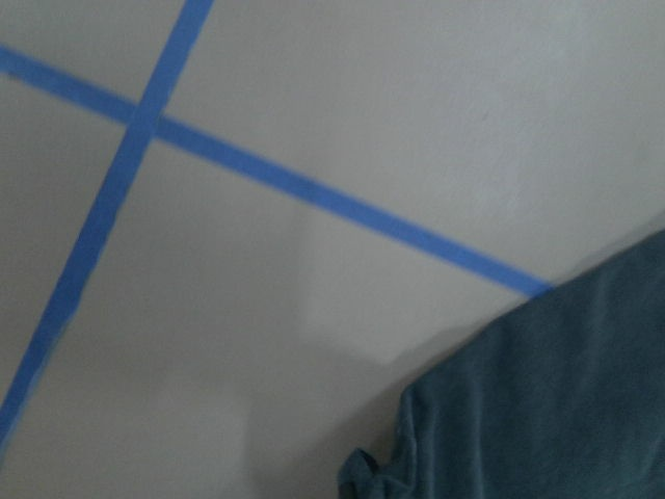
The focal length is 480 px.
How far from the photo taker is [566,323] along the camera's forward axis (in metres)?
0.22

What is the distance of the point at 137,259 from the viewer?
0.18 meters

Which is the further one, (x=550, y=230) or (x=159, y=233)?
(x=550, y=230)

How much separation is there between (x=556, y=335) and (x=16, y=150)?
0.761 feet

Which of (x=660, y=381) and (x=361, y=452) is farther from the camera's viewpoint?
(x=660, y=381)

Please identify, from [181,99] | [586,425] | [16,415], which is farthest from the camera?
[586,425]

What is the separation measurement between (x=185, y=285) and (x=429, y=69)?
0.14 meters

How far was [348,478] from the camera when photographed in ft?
0.64

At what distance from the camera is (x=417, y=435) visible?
19.6cm

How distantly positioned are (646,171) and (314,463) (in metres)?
0.22

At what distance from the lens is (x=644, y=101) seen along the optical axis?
0.25 meters

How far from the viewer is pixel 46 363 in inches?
6.82

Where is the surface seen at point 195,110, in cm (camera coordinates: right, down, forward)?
(-5.5, -5.7, 19.4)

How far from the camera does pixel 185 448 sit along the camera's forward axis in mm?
181

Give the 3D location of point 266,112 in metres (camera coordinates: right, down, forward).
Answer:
(-0.028, -0.058, 0.202)

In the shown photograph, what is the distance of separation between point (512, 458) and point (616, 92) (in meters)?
0.19

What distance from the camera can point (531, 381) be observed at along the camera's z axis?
0.21m

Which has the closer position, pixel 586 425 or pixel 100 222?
pixel 100 222

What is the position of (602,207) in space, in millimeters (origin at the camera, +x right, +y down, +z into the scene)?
(133, -22, 238)

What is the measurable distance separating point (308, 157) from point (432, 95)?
0.07 metres

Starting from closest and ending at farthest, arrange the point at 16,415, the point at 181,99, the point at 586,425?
1. the point at 16,415
2. the point at 181,99
3. the point at 586,425

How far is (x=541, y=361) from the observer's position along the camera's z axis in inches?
8.33

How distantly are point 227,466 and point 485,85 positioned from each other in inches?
7.93
